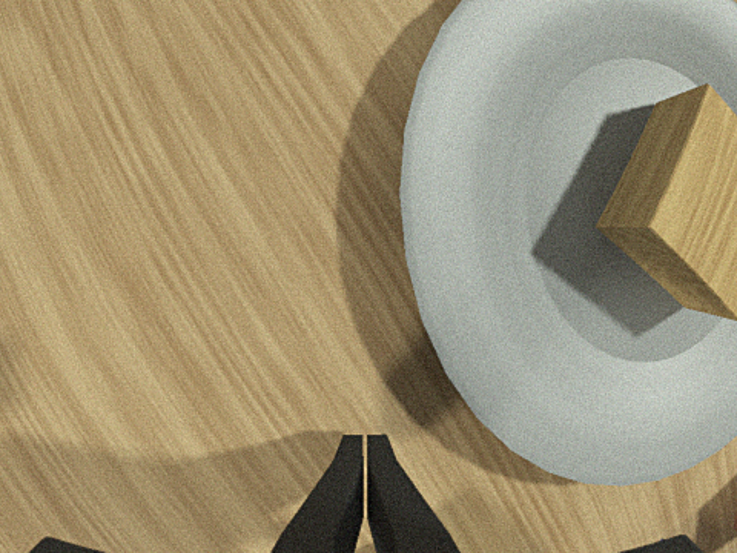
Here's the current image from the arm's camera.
Of the plate near column 538, row 257 and the block near column 697, row 203, the lower depth value goes to the block.
The surface at column 80, row 228 lies at roughly 13.7 cm from the camera.
The straight-line distance between the plate near column 538, row 257 and the surface at column 734, row 472 is 17.4 cm.
The surface at column 542, row 126 has a depth from the camera of 13.7 cm.
Between the surface at column 57, row 185 and the surface at column 734, row 472, the object deeper in the scene is the surface at column 734, row 472.
The surface at column 687, row 46 lies at roughly 13.2 cm from the camera.
The z-distance from the camera to the surface at column 43, row 357 is 14.1 cm.
